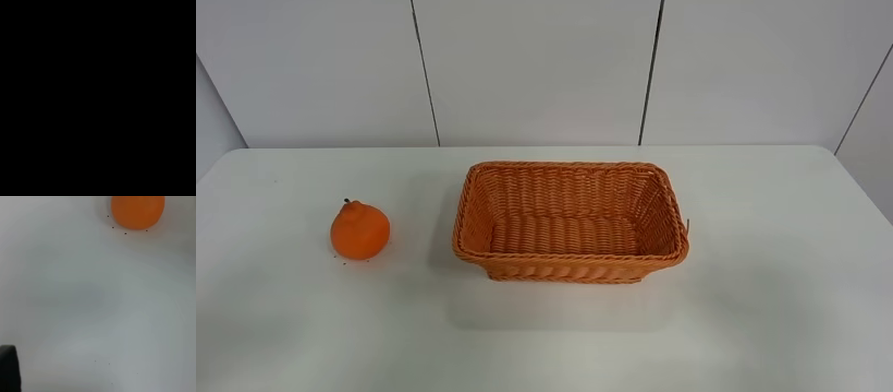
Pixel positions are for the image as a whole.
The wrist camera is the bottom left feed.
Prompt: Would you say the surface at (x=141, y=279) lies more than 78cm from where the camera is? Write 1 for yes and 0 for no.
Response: 0

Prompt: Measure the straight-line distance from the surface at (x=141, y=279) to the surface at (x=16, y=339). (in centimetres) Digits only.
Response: 16

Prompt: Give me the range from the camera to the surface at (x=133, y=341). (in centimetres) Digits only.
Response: 28

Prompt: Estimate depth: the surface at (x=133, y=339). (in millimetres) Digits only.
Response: 279

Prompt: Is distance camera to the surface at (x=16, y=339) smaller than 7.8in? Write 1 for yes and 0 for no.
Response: 0

